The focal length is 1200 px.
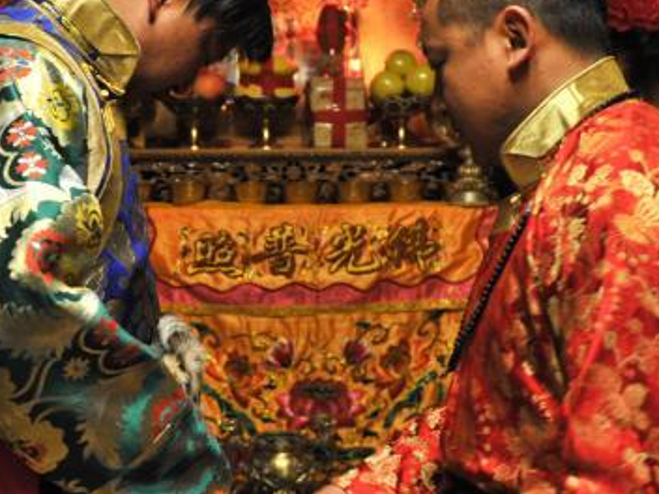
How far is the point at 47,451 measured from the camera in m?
1.42

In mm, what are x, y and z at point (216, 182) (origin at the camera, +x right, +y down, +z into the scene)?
(-424, -242, 4440)

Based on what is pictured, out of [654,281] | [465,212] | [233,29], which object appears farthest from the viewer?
[465,212]

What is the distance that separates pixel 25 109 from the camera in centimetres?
140

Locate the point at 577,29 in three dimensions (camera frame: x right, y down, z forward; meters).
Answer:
(0.29, -0.25, 1.40)

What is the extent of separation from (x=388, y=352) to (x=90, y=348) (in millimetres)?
2709

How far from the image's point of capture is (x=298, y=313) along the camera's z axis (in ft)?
13.2

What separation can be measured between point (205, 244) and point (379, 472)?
2.45 m

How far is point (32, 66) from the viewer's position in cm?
144

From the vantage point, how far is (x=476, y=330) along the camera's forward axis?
4.71 ft

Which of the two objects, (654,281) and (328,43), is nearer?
(654,281)

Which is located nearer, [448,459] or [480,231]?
[448,459]

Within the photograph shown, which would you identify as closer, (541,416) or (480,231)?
(541,416)

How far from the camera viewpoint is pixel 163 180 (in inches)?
175

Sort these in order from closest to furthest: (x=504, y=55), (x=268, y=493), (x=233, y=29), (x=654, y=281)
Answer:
(x=654, y=281), (x=504, y=55), (x=233, y=29), (x=268, y=493)

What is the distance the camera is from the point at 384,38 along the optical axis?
4769 millimetres

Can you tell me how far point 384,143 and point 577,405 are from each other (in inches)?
137

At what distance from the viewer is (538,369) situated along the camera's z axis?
131cm

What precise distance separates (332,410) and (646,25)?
1.72 meters

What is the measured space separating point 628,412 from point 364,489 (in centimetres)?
58

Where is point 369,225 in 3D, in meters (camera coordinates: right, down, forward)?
(0.13, -0.07, 4.07)

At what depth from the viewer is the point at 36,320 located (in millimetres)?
1351

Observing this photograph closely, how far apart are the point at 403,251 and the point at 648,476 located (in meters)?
2.94
